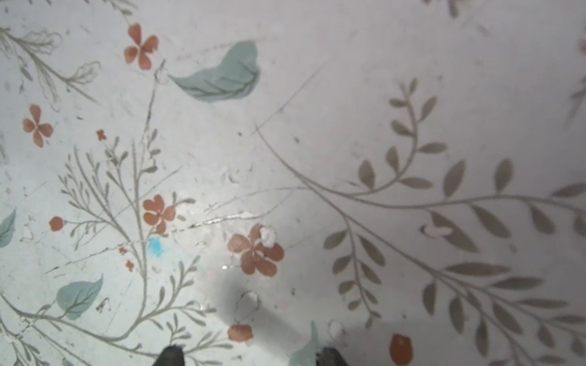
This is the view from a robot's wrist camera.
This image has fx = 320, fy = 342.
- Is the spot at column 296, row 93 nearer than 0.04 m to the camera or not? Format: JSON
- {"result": false}
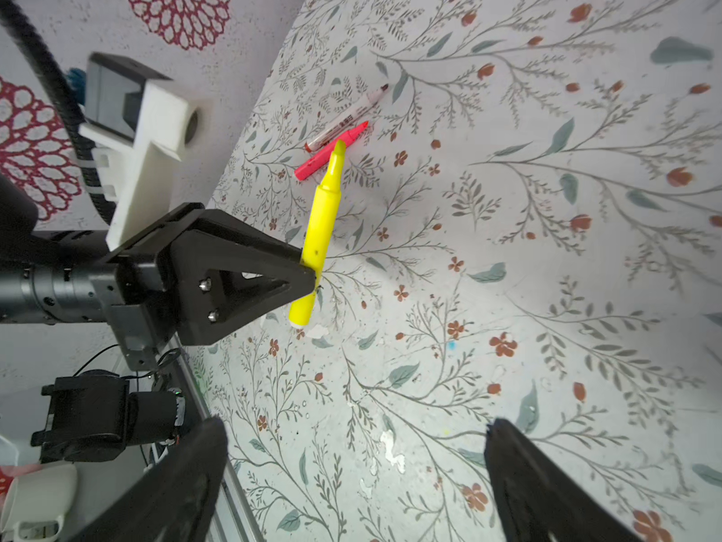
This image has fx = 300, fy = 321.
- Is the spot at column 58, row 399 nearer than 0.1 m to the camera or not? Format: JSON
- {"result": false}
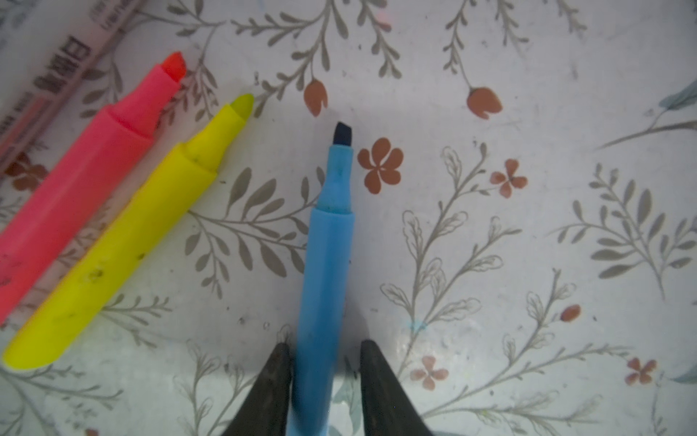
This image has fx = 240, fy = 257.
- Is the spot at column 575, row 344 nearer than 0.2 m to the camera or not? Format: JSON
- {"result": true}
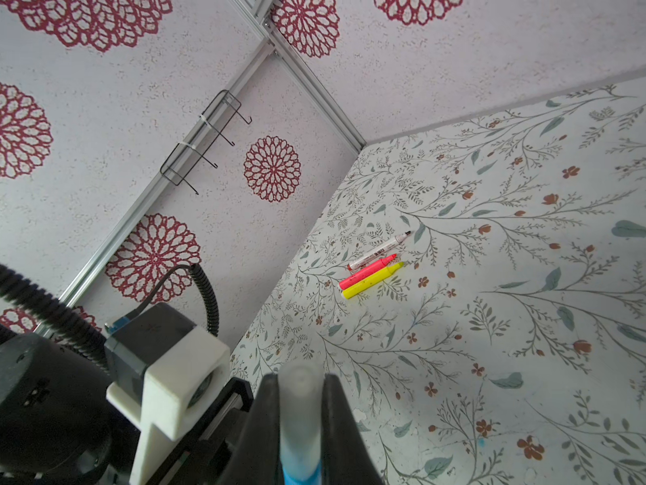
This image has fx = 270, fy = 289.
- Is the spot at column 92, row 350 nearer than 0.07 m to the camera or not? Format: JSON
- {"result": false}
